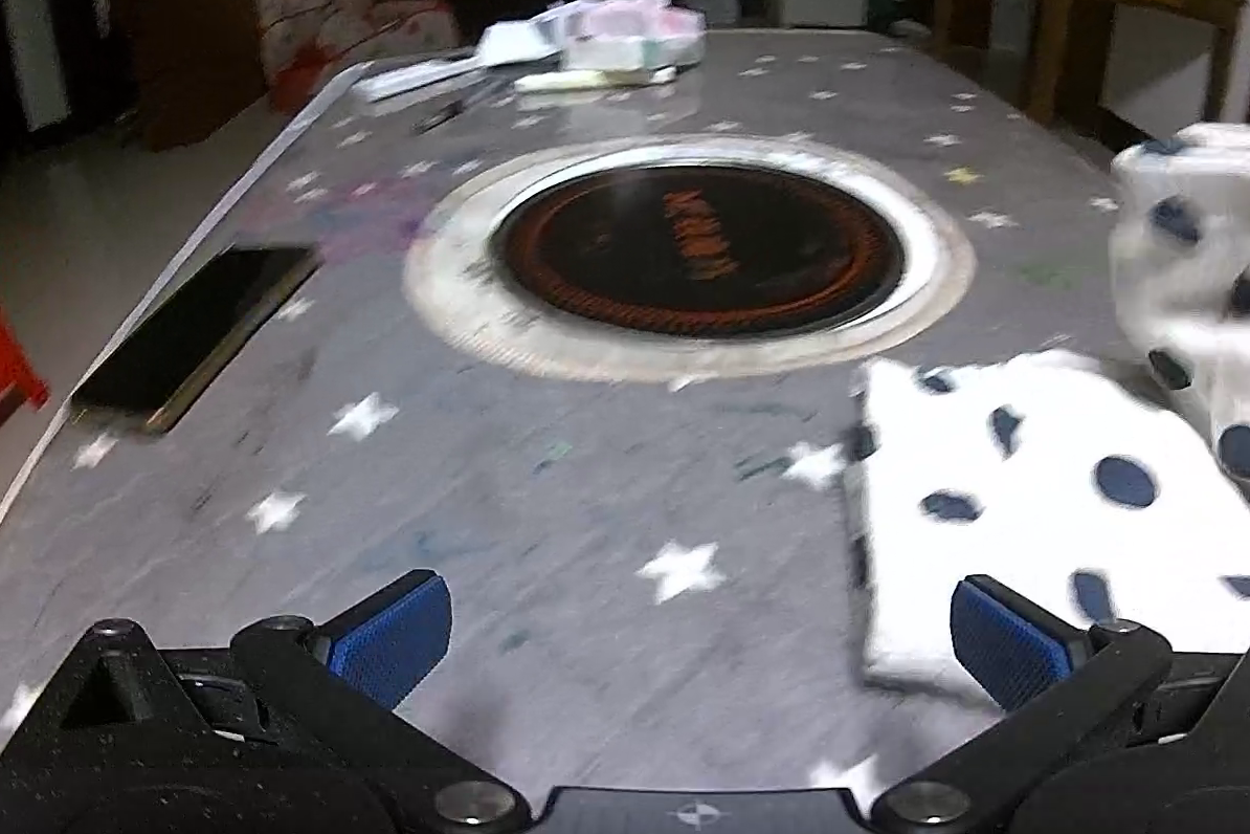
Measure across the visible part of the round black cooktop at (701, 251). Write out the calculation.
Physical span ≈ 22.6 cm
Edges: (498, 251), (901, 251)
Apparent span = 901 - 498 = 403 px
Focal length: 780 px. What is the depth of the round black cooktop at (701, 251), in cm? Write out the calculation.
Depth = focal length * physical span / apparent span = 780 * 22.6 / 403 = 43.7 cm
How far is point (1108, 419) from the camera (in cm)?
25.8
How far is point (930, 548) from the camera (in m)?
0.218
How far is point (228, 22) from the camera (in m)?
3.019
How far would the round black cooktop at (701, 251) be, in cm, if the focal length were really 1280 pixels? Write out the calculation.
Depth = focal length * physical span / apparent span = 1280 * 22.6 / 403 = 71.8 cm
